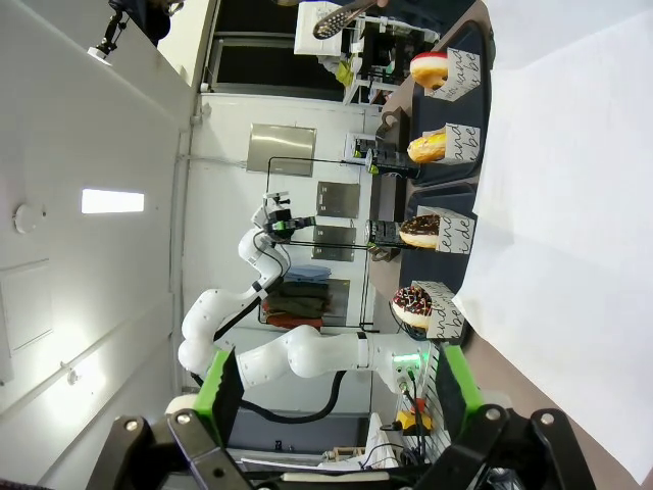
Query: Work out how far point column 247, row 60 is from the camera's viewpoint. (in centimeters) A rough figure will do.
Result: 345
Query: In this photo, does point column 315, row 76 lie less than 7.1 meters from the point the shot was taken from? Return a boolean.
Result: true
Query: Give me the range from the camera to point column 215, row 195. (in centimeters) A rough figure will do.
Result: 366
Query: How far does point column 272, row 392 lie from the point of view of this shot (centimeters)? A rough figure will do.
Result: 373
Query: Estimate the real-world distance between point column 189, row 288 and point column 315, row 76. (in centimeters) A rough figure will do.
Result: 258
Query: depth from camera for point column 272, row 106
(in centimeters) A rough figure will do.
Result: 351
